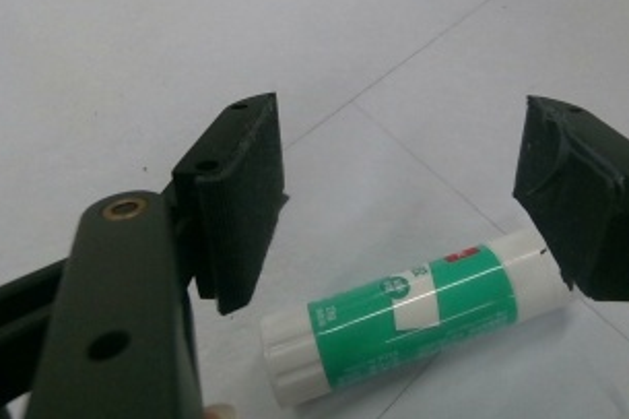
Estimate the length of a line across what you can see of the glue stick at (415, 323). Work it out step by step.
True span ~ 2.4 cm
Opposite edges: (399, 274), (426, 356)
Span in the image = sqrt((426 - 399)**2 + (356 - 274)**2) = 86 px
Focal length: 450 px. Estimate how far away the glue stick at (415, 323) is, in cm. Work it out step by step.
Depth = focal length * true span / span in the image = 450 * 2.4 / 86 = 12.6 cm
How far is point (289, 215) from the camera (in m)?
0.17
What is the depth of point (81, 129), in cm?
18.4
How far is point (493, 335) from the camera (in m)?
0.14
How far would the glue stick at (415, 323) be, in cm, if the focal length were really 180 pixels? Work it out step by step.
Depth = focal length * true span / span in the image = 180 * 2.4 / 86 = 5.0 cm
